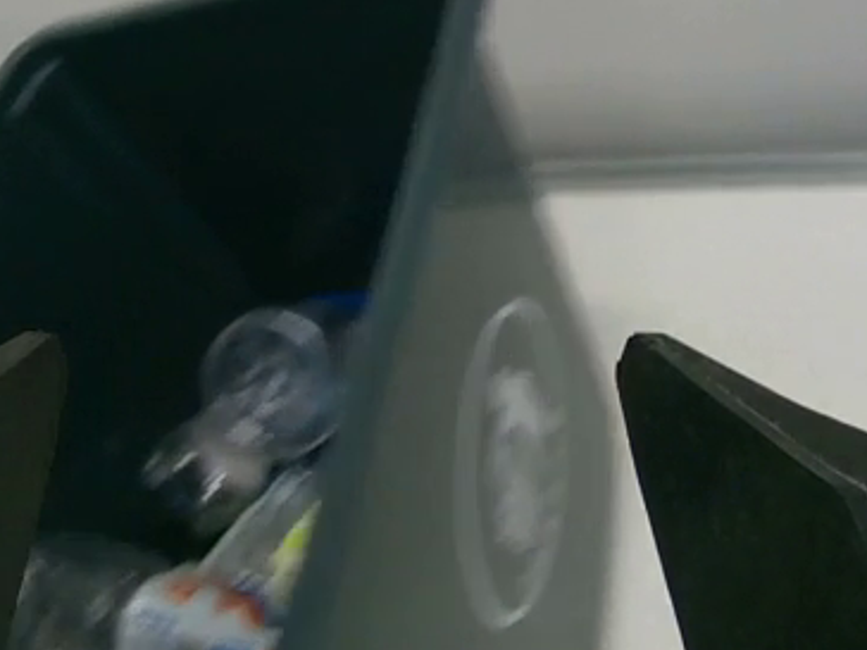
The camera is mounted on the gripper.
The distance separating the bottles at (258, 377) from the fingertips is 0.269 meters.
From the fingertips, the distance to the bin at (527, 455) comes to 0.265 meters.
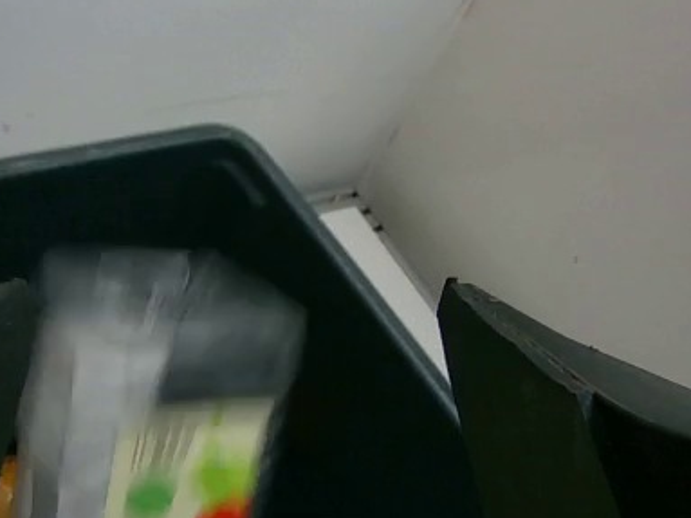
The distance separating the bin at (377, 499) from the fingertips is 0.232 meters.
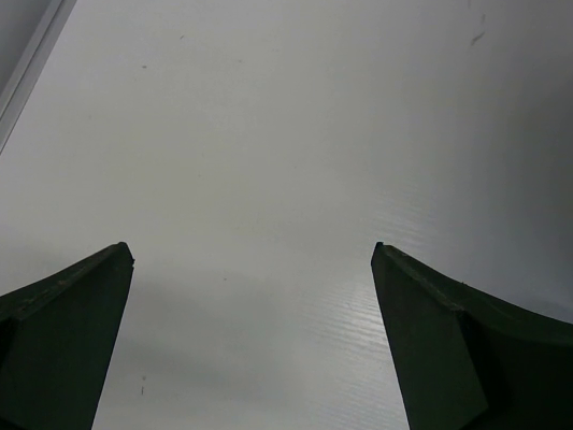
The distance separating the raised strip at (8, 126) from the fingertips is 0.298 meters.
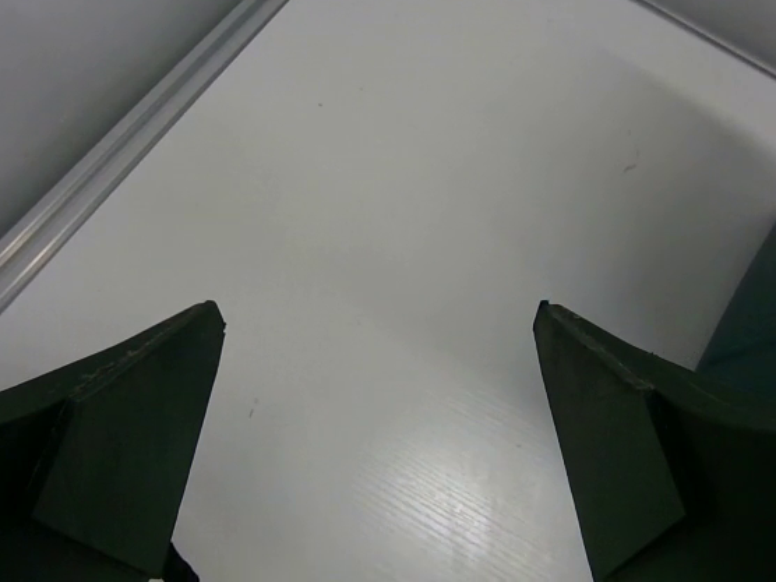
The distance separating the metal rail at (131, 136) from the fingertips is 0.372 meters.
